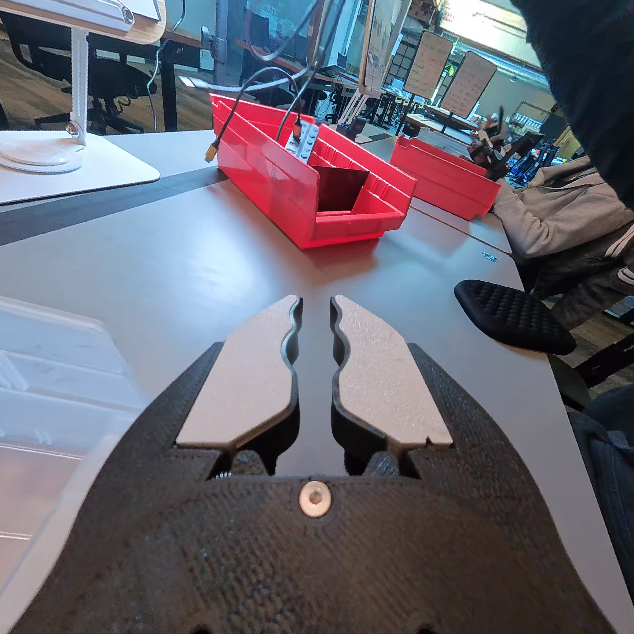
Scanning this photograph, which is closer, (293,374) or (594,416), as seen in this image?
(293,374)

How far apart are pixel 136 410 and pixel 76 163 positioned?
0.384 meters

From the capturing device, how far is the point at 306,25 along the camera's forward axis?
409.1cm

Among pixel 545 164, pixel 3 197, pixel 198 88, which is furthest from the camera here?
pixel 545 164

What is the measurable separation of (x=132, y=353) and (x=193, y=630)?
0.672 ft

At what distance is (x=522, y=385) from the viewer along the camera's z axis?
31.2cm

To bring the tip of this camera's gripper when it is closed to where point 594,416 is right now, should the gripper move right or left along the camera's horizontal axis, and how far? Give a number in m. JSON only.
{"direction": "right", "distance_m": 0.327}

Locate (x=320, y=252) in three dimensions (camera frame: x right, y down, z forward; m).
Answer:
(0.005, -0.094, 0.384)

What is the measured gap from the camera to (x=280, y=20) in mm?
4083

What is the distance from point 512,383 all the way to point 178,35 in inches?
87.51

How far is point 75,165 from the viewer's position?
0.334 m

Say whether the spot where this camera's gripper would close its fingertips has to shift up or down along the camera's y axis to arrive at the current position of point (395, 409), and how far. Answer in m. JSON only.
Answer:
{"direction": "down", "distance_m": 0.034}

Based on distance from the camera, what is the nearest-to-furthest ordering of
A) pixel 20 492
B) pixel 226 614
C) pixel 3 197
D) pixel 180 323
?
pixel 226 614
pixel 20 492
pixel 180 323
pixel 3 197

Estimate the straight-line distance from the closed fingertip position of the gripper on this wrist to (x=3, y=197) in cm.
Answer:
35.2

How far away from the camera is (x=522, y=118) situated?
445.8cm

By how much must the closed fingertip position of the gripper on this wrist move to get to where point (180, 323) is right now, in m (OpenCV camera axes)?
(-0.119, 0.015, 0.087)

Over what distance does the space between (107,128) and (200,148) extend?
2094 mm

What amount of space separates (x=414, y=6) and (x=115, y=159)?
22.954 ft

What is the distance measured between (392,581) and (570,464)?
0.325 metres

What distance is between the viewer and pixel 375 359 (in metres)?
0.088

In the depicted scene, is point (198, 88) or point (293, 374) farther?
point (198, 88)

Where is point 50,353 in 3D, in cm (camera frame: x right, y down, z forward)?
(-9.0, 1.2, 9.0)

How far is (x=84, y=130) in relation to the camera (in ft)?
1.199

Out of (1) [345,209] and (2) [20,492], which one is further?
(1) [345,209]

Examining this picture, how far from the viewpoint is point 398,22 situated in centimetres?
141.9

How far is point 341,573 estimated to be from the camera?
0.135ft

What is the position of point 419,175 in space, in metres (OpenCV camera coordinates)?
(0.268, -0.368, 0.694)
